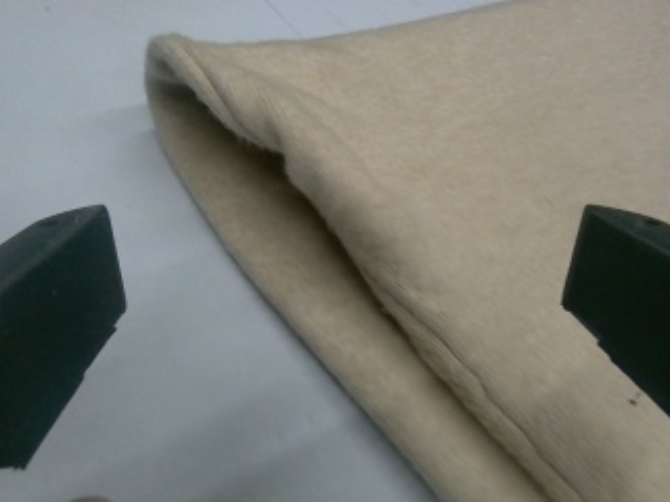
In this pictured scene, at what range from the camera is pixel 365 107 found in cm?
18.0

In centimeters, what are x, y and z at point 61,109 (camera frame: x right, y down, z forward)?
(-11.0, -5.7, 17.9)

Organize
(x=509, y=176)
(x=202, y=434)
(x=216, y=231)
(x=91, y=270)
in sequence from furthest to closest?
(x=509, y=176) → (x=216, y=231) → (x=202, y=434) → (x=91, y=270)

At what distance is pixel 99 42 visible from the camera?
20.9 cm

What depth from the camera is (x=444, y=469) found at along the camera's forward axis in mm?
123

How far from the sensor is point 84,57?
200 mm

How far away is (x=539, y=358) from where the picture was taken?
139mm

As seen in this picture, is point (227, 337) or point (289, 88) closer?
point (227, 337)

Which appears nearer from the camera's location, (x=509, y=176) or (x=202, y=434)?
(x=202, y=434)

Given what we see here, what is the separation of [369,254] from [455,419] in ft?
0.179

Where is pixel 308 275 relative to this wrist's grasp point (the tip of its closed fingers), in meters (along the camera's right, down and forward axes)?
(-0.010, 0.012, 0.040)

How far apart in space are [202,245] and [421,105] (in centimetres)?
10.6

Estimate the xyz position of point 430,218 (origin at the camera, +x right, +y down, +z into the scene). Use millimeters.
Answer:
(33, -11, 159)

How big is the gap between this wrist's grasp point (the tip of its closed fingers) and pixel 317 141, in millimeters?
45

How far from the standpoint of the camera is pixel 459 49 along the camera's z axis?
20.7cm

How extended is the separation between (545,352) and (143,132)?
0.165 m

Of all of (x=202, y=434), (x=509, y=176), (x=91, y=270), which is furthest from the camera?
(x=509, y=176)

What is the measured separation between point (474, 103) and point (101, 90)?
15.9cm

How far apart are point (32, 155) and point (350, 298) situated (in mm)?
127

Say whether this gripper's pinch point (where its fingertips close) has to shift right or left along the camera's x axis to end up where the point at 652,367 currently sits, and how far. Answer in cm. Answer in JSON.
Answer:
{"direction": "right", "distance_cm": 4.8}

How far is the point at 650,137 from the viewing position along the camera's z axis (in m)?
0.215

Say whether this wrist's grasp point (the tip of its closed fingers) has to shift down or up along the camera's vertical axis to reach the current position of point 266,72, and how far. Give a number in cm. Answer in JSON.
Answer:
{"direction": "up", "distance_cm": 6.1}

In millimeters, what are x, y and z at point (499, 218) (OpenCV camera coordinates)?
(61, -12, 170)

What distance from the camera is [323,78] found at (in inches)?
6.98

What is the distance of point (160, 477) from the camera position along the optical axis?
4.40 inches

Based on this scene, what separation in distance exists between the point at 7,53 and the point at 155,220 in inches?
4.68

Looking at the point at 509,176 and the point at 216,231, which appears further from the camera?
the point at 509,176
